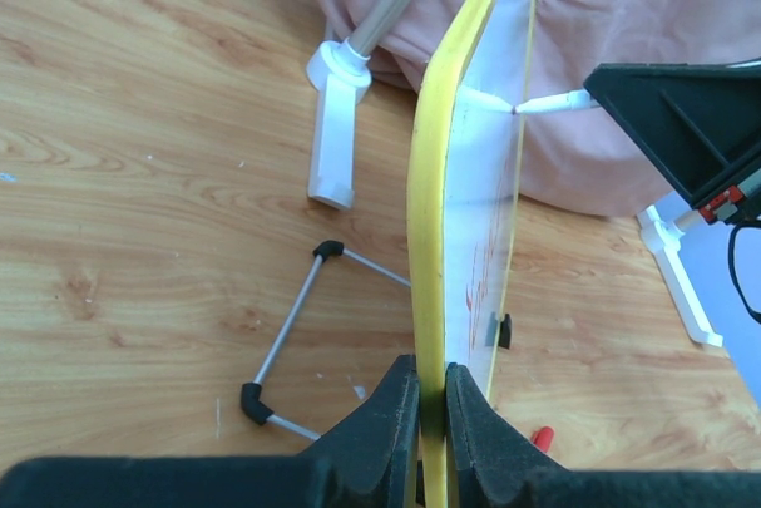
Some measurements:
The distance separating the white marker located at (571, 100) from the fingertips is 19.0 centimetres.
